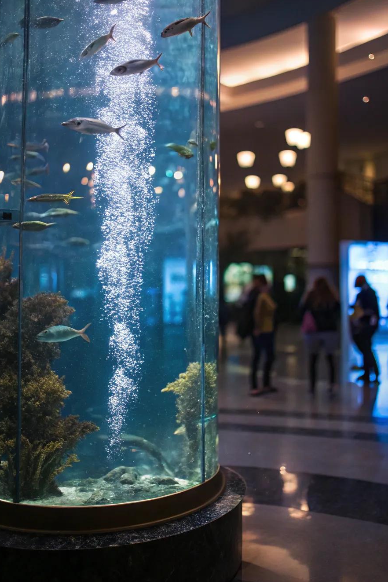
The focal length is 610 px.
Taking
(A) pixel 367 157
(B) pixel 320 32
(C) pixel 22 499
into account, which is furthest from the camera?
(A) pixel 367 157

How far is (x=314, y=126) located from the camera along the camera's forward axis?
607 inches

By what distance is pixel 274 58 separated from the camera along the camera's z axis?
718 inches

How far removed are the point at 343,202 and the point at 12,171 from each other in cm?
1793

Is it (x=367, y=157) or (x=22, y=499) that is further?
(x=367, y=157)

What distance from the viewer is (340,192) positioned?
16.8m

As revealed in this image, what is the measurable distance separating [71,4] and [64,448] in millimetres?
2233

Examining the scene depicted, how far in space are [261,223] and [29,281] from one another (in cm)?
2246

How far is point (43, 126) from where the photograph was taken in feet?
10.1

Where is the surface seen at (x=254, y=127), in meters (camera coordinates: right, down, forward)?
(2.39, -6.51, 23.97)

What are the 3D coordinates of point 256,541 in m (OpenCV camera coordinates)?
(0.39, 1.55, 3.75)

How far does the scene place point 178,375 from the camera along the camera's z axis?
326 cm

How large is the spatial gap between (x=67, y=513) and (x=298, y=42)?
53.8ft

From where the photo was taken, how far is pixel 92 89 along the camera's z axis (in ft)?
10.00

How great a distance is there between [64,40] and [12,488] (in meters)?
2.24

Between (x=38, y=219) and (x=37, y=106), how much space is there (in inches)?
22.4

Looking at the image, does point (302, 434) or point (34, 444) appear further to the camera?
point (302, 434)

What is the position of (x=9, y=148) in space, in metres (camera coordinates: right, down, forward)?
(-0.96, -0.74, 3.16)

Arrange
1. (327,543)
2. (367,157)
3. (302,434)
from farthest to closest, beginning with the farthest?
(367,157) → (302,434) → (327,543)

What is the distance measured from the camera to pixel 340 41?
1701cm

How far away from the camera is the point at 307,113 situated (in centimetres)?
1566

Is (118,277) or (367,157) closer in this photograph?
(118,277)

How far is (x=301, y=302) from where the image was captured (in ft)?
30.5
